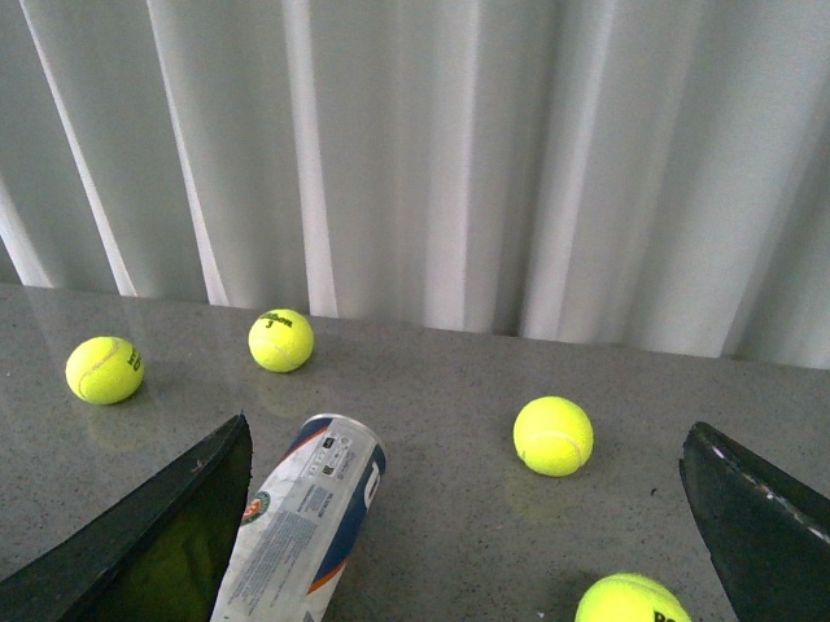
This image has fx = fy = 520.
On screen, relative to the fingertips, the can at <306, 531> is lower.
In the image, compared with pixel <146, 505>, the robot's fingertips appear higher.
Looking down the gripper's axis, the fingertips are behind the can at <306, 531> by 12.7 centimetres.
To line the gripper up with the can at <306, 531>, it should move 7.4 centimetres left and 19.7 centimetres down.
